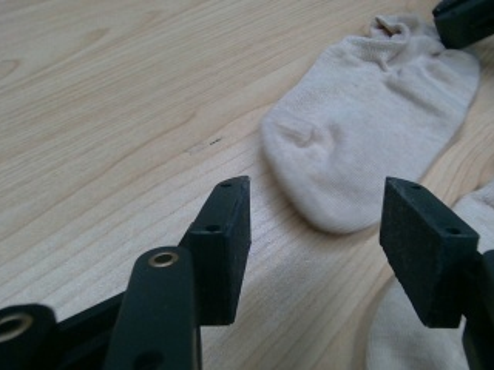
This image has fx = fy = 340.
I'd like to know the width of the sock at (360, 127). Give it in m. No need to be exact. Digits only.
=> 0.08
